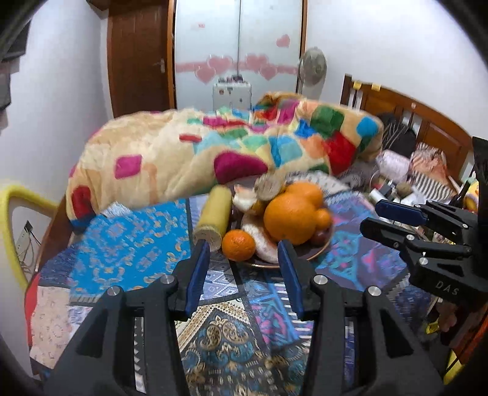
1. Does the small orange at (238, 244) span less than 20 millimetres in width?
nope
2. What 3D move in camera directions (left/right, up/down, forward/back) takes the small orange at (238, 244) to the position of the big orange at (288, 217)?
56 millimetres to the right, then 26 millimetres up, then 12 millimetres forward
